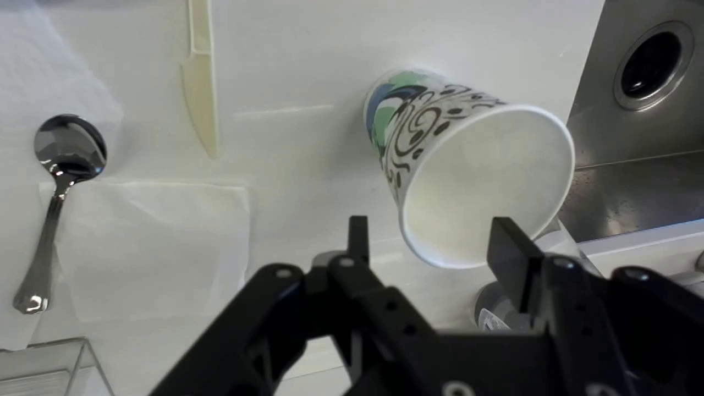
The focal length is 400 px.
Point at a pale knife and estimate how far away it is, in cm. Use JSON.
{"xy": [201, 99], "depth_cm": 24.2}
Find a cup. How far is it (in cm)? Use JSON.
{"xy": [421, 124], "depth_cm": 18.4}
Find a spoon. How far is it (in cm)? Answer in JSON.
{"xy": [52, 231], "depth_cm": 26.2}
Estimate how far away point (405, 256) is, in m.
0.361
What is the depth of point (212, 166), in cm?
26.8
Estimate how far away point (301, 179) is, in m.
0.291
